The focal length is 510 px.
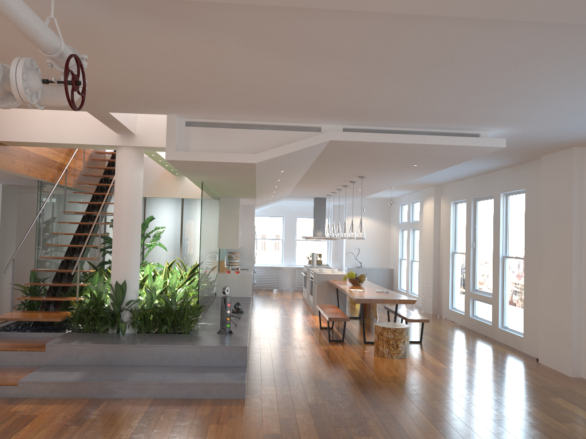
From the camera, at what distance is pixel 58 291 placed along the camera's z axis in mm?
6784

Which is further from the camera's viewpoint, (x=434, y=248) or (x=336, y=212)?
(x=336, y=212)

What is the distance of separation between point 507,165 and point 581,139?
2040 mm

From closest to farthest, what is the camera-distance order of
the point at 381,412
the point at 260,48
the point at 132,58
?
the point at 260,48
the point at 132,58
the point at 381,412

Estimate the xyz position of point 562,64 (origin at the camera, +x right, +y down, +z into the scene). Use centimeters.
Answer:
(173, -100, 325)

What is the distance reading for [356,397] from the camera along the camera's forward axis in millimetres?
4955

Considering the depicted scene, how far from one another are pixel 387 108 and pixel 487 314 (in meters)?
5.41

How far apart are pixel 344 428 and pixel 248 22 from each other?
125 inches

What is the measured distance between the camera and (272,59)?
10.9ft

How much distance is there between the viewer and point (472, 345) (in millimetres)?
7588

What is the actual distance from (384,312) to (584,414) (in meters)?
6.10

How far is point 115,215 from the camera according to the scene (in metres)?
6.04

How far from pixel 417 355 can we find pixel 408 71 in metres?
4.50

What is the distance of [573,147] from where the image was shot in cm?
602

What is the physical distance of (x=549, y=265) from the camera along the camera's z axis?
6431mm

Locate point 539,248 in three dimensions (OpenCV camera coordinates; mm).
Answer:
(3351, 401, 6903)

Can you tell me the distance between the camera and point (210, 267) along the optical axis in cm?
846

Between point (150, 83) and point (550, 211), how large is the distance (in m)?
5.14

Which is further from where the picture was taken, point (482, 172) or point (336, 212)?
point (336, 212)

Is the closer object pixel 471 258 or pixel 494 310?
pixel 494 310

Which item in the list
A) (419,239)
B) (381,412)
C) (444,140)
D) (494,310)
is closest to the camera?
(381,412)

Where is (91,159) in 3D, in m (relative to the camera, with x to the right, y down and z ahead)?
(-3.58, -1.06, 9.02)

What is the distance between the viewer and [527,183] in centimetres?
725
